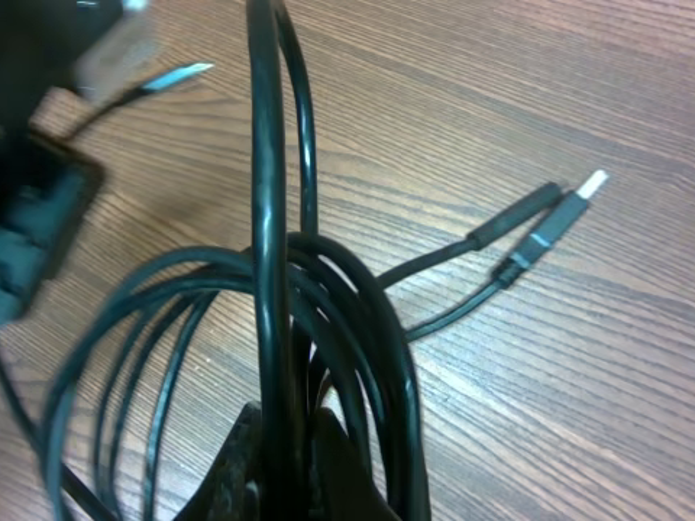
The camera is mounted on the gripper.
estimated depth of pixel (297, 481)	3 inches.
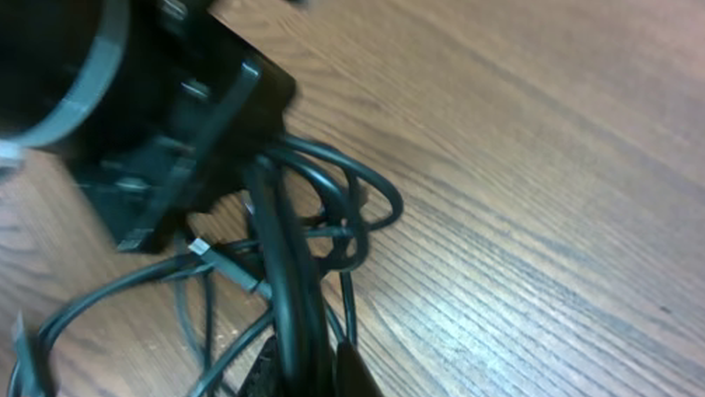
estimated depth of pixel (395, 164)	14 inches.
